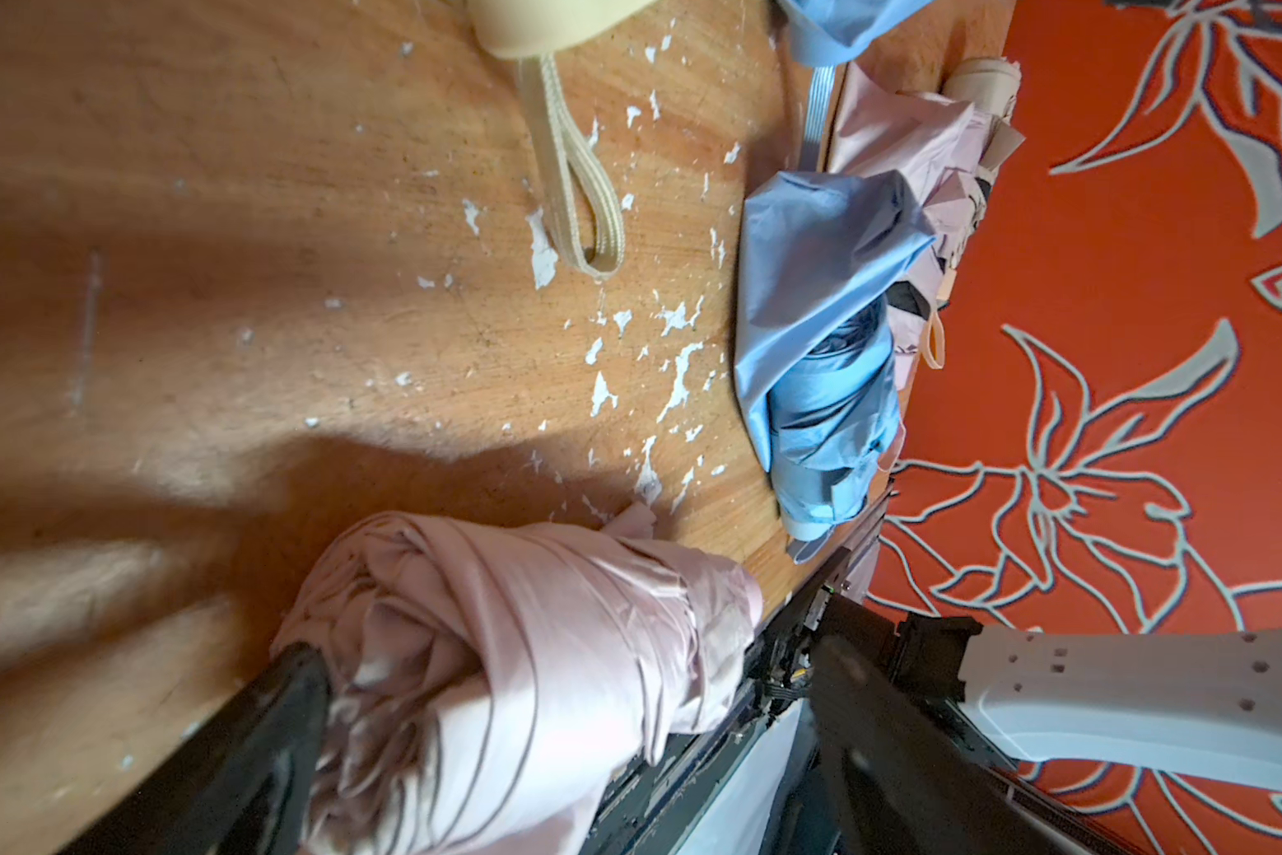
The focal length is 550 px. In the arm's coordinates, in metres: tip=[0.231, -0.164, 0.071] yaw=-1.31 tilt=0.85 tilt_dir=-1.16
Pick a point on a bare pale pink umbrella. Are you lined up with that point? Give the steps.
Bare pale pink umbrella: pixel (505, 673)
Where the gripper would land if lowered straight down: (502, 617)
Error right in the picture ≈ -0.005 m
Error up in the picture ≈ -0.006 m
Picture right, in the arm's axes = (cos(yaw), sin(yaw)) = (cos(-1.31), sin(-1.31)) = (0.258, -0.966)
Picture up, in the arm's axes = (-sin(yaw), cos(yaw)) = (0.966, 0.258)
Move = error right × picture right + error up × picture up = -0.005 × (0.258, -0.966) + (-0.006) × (0.966, 0.258) = (-0.007, 0.003) m
New position = tip + move = (0.231, -0.164) + (-0.007, 0.003) = (0.224, -0.161) m
Distance to move = √((-0.007)² + 0.003²) = 0.008 m
Lined up (within 0.02 m)? 0.008 < 0.02, so yes
